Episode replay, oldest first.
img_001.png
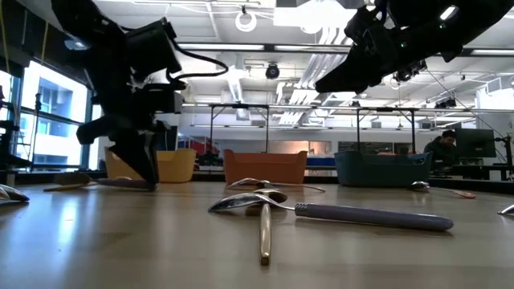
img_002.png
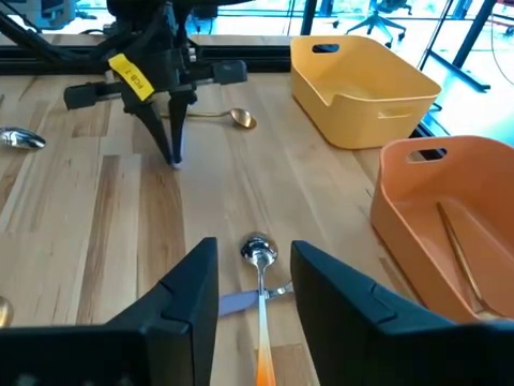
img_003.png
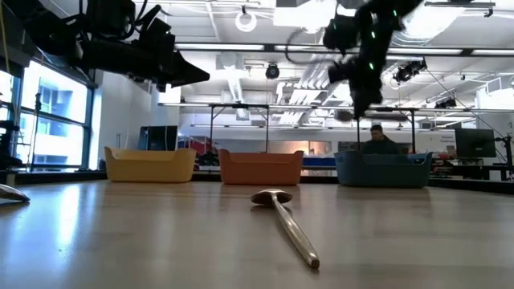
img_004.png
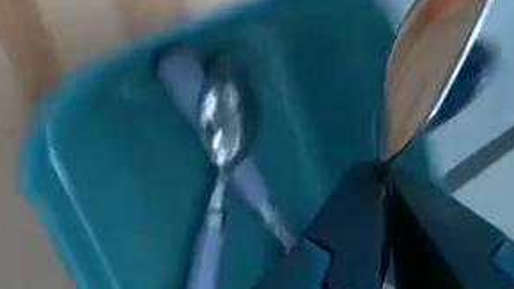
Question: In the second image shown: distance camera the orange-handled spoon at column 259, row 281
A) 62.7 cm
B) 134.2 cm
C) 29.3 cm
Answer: C

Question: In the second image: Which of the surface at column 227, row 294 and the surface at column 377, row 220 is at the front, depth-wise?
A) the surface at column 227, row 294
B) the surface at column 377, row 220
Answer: A

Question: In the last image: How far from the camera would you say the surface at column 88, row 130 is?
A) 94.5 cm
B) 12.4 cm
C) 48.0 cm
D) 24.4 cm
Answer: D

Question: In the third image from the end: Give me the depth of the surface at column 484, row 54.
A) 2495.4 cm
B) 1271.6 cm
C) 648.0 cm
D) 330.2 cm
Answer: D

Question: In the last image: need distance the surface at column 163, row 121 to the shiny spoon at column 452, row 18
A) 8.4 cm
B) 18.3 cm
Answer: B

